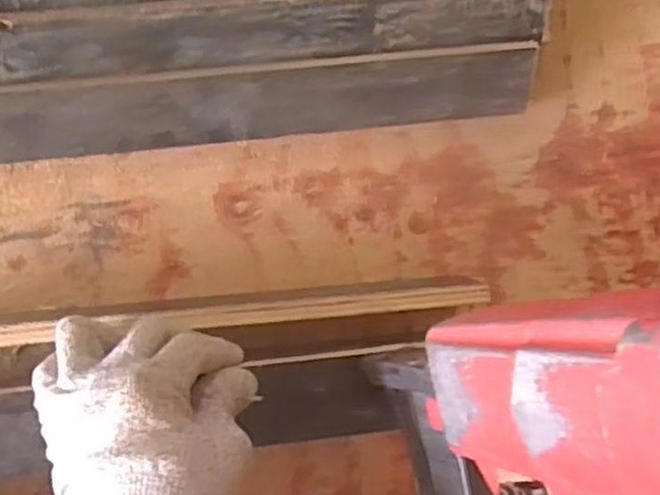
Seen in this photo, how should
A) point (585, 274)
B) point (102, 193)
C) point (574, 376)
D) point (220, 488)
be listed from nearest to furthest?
point (574, 376), point (220, 488), point (102, 193), point (585, 274)

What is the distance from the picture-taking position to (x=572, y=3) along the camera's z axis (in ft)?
1.71

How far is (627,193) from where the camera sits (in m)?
0.53

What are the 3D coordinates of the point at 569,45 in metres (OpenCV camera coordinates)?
(0.165, -0.140, 0.522)

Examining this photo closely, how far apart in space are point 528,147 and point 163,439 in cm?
31.9

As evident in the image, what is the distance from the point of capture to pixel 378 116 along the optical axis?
489 mm

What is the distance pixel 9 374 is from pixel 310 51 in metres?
0.28

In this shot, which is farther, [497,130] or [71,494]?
[497,130]

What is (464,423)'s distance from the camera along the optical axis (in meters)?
0.31

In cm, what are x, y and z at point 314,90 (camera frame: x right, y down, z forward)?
(-1.0, -10.0, 46.8)

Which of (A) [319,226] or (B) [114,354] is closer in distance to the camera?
(B) [114,354]

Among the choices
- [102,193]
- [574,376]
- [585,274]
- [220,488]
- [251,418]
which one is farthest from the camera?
[585,274]

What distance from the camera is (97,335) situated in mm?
388

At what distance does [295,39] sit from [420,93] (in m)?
0.09

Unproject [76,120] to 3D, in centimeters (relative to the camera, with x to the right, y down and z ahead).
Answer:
(-15.9, -8.0, 44.8)

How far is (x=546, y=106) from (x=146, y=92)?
10.75 inches

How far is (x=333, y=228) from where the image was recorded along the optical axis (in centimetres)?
49.4

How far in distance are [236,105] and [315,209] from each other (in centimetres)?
8.7

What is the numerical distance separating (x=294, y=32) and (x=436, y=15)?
90 mm

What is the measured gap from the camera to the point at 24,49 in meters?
0.42

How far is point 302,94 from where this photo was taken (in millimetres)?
468

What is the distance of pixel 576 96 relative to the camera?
0.53 metres

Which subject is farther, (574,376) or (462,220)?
(462,220)
